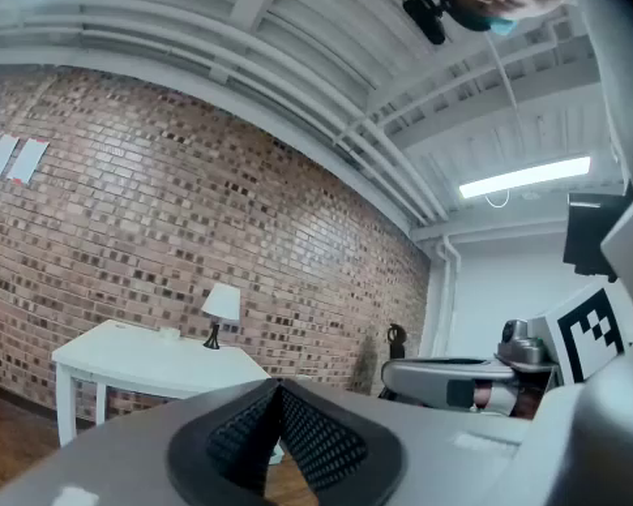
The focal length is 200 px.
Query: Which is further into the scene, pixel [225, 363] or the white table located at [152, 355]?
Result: pixel [225, 363]
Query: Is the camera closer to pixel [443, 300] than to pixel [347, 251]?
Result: no
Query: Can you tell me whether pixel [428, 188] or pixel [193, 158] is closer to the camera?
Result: pixel [193, 158]
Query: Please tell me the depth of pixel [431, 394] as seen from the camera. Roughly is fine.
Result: 11cm
